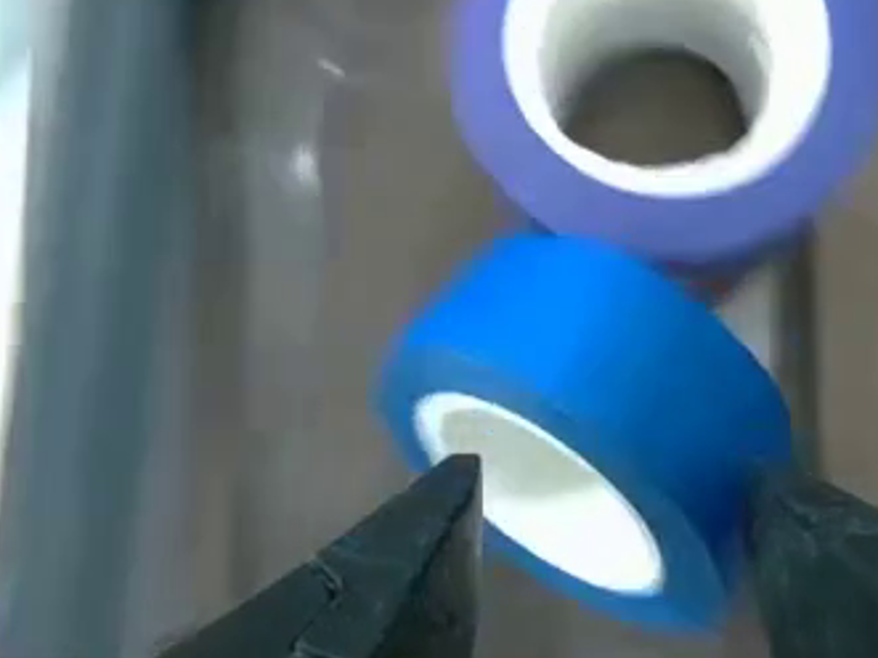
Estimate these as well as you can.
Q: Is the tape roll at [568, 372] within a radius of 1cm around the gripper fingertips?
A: no
